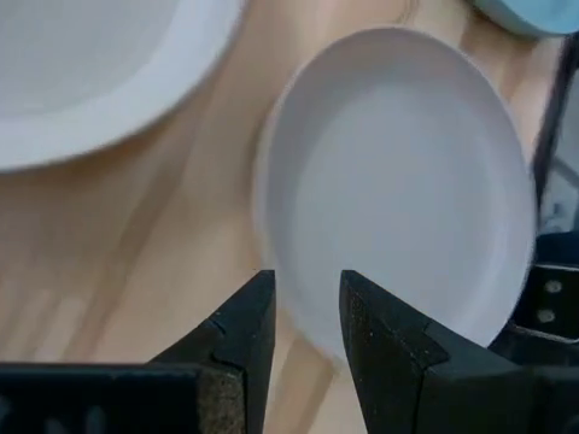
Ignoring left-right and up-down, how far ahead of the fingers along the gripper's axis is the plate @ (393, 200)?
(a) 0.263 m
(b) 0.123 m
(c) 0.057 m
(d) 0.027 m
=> b
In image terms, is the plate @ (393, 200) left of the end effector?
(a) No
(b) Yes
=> a
